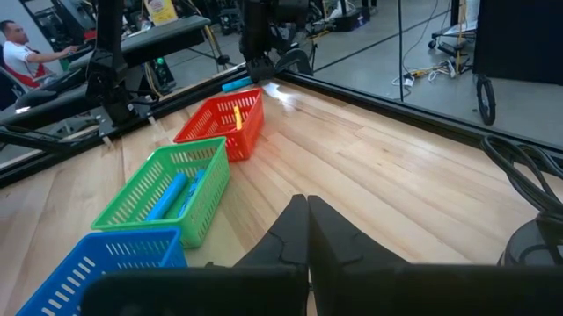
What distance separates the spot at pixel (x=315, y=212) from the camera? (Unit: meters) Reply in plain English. Maybe 0.09 meters.
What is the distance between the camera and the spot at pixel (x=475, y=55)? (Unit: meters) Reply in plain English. It's roughly 2.10 meters from the lens.
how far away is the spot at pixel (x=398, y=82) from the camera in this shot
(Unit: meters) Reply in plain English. Close to 2.50 meters.
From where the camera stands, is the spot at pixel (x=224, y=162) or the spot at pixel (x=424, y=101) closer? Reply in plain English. Going with the spot at pixel (x=224, y=162).
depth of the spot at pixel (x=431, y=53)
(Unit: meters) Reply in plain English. It's 2.82 meters away.
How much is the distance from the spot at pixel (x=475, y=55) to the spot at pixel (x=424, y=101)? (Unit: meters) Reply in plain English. 0.50 meters
